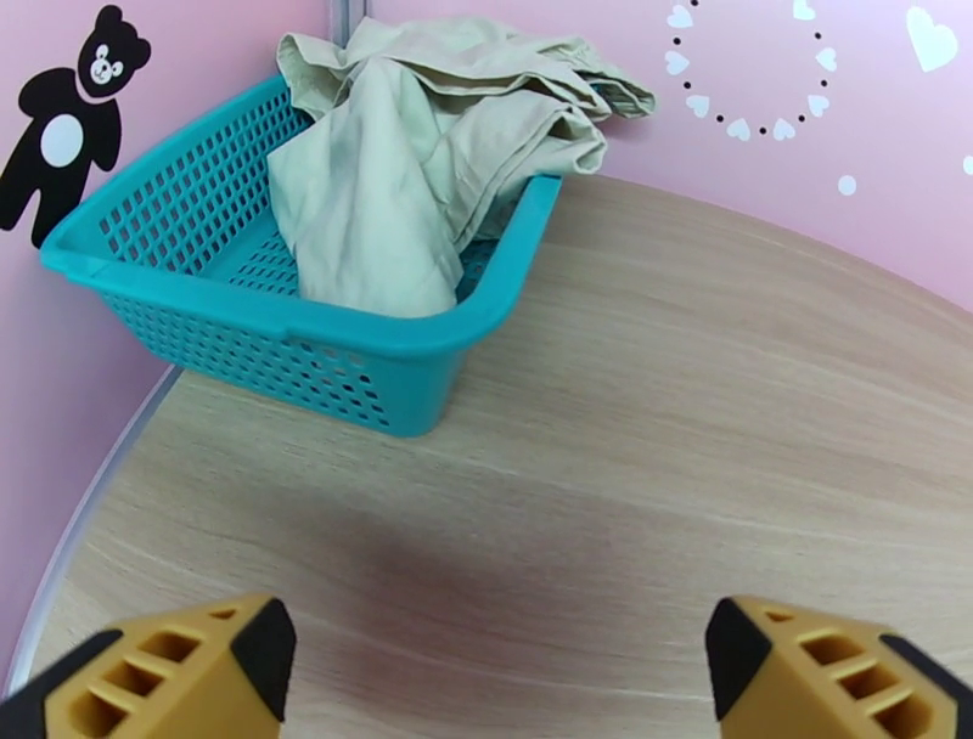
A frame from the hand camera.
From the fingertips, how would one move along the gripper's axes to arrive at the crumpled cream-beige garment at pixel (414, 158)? Left 1.6 inches; up 2.9 inches; forward 7.8 inches.
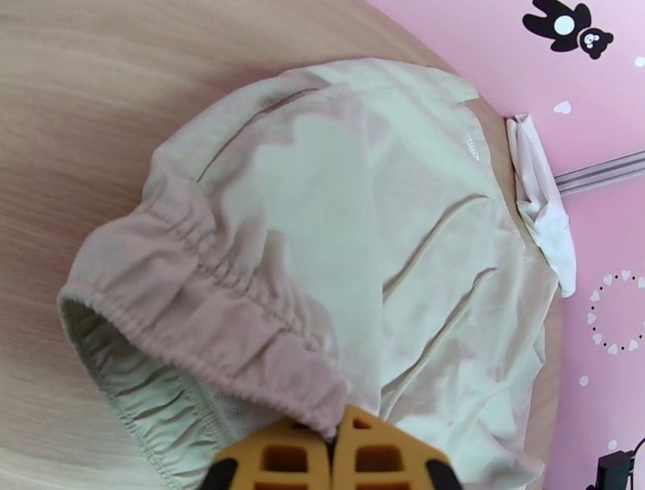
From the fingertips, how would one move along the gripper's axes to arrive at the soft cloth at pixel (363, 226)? Right 0.7 inches; up 0.5 inches; forward 4.3 inches.
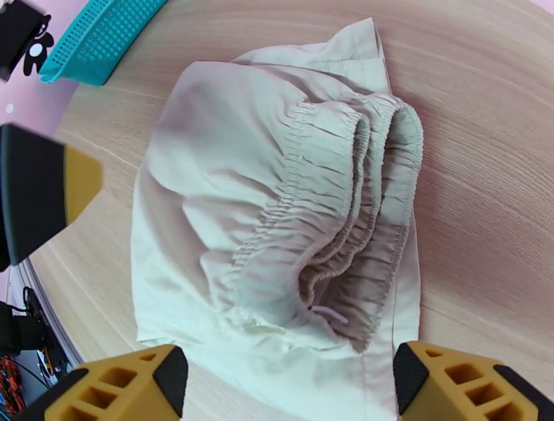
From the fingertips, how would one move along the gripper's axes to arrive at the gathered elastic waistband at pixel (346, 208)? Right 1.2 inches; up 0.6 inches; forward 3.5 inches.
